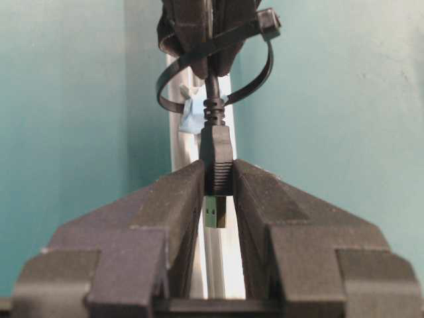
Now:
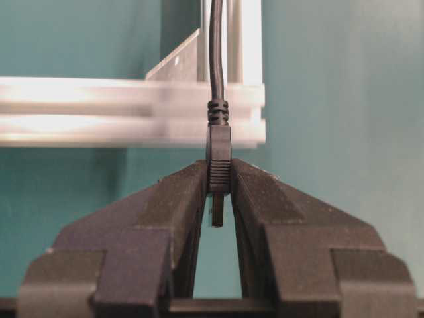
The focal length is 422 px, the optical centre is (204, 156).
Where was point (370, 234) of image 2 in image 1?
on the gripper
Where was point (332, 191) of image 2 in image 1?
out of view
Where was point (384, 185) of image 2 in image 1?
out of view
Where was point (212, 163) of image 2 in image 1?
moved
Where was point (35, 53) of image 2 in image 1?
out of view
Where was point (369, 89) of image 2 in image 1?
out of view
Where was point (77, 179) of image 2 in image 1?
out of view
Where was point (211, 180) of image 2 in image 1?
moved
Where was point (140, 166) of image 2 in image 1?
out of view
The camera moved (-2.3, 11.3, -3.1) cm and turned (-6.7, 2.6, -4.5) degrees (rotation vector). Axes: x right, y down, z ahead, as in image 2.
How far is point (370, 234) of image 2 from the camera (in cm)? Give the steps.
Match in image 1: it moves with the camera, so can't triangulate
Estimated depth: about 7.7 cm
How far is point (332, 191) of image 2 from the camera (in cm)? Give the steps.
Match in image 1: out of view, so can't triangulate
Estimated depth: about 24.2 cm
